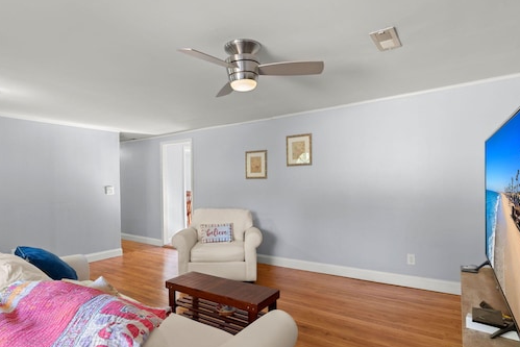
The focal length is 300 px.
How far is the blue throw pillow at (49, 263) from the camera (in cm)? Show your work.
Edge pixels: (21, 245), (74, 280)
Actual size ≈ 38.5 cm
Apparent size = √((74 − 21)² + (280 − 245)²) = 64 px
Depth = focal length × actual size / apparent size = 300 × 38.5 / 64 = 180.5 cm
